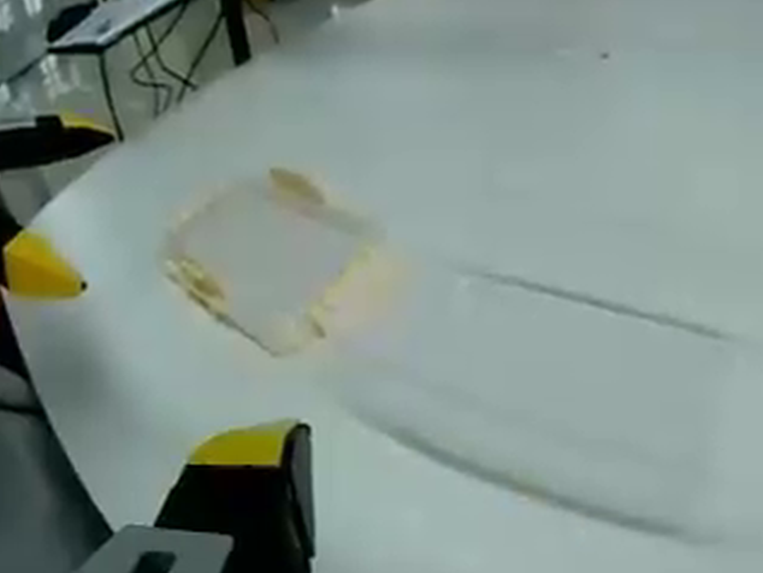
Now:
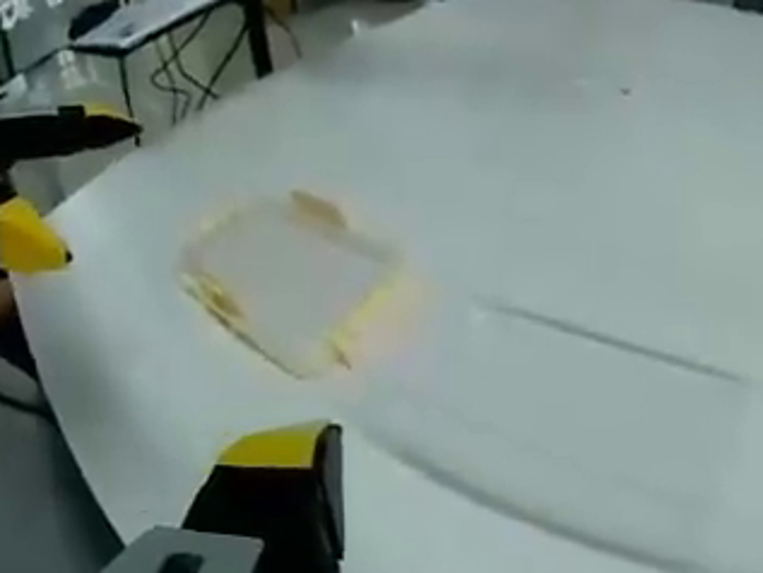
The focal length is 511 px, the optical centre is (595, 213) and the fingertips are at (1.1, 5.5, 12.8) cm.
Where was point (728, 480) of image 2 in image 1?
[723, 442]
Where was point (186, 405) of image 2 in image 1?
[170, 387]
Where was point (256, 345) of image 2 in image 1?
[235, 324]
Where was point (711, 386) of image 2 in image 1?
[701, 346]
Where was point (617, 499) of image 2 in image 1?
[609, 465]
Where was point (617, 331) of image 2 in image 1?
[602, 293]
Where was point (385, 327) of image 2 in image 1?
[363, 300]
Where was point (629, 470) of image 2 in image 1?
[620, 435]
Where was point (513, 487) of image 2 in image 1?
[501, 457]
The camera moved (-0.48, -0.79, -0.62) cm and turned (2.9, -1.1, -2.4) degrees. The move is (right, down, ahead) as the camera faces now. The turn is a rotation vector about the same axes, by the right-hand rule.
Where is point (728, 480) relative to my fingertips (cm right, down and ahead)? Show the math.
In image 1: (723, 442)
Lens distortion: too large to triangulate
Depth ≈ 20.1 cm
Right of the camera ≈ 5.9 cm
Down from the camera ≈ 12.0 cm
Offset = (right, down, depth) - fingertips = (5.9, 12.0, 20.1) - (1.1, 5.5, 12.8) = (4.8, 6.5, 7.3) cm
Between the fingers? no
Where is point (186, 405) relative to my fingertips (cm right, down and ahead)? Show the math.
In image 1: (170, 387)
Lens distortion: too large to triangulate
Depth ≈ 19.8 cm
Right of the camera ≈ -22.5 cm
Down from the camera ≈ 10.6 cm
Offset = (right, down, depth) - fingertips = (-22.5, 10.6, 19.8) - (1.1, 5.5, 12.8) = (-23.6, 5.1, 7.0) cm
Between the fingers? no
